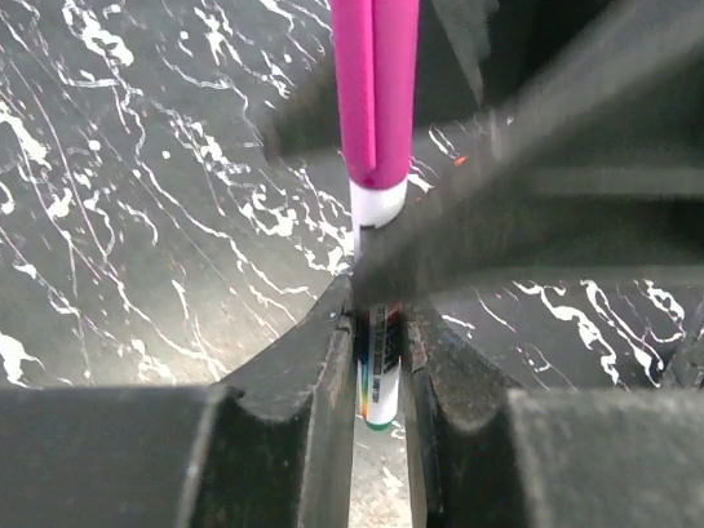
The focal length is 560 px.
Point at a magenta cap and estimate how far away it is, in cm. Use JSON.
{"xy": [373, 49], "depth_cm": 7.3}
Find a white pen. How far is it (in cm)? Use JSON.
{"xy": [377, 204], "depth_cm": 9.7}
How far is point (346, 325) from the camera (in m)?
0.11
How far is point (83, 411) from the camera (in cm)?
3.3
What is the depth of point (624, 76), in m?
0.09
